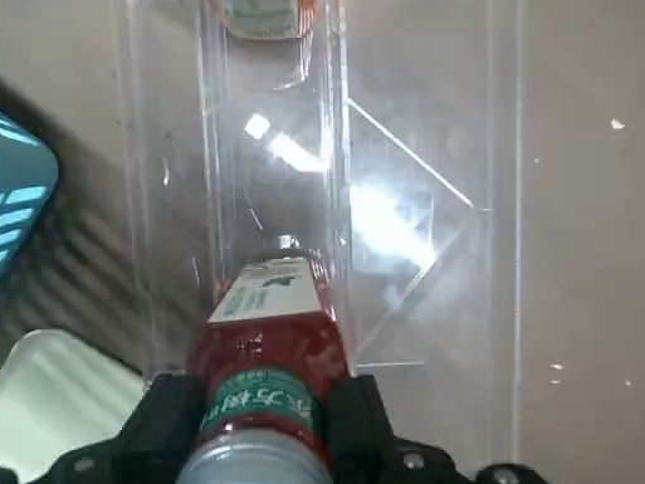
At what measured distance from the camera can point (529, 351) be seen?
0.406 meters

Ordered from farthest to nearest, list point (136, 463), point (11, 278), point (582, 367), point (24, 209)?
1. point (582, 367)
2. point (11, 278)
3. point (24, 209)
4. point (136, 463)

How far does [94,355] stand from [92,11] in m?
0.270

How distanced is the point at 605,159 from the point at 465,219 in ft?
0.387

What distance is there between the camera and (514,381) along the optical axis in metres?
0.408

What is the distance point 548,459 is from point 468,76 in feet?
1.063

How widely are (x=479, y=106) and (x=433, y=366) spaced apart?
21.0 cm

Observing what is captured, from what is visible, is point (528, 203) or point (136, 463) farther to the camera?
point (528, 203)

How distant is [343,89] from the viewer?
0.374m

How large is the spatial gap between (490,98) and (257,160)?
18.6 centimetres

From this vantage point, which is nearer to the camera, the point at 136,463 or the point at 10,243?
the point at 136,463

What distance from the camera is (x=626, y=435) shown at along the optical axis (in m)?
0.419

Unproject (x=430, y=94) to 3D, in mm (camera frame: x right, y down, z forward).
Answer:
(82, -113, 377)

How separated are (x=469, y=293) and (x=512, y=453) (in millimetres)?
145

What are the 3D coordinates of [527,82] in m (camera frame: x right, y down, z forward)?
(0.157, -0.123, 0.380)

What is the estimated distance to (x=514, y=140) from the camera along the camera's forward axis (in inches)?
15.15

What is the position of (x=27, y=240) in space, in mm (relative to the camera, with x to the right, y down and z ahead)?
(-238, -1, 377)

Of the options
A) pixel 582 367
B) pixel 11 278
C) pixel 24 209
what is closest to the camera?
pixel 24 209

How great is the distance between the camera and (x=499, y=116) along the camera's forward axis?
0.382m

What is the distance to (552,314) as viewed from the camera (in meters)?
0.403

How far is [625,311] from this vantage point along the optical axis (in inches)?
15.96

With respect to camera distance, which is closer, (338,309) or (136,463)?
(136,463)

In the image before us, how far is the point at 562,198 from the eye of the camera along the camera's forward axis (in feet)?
1.286
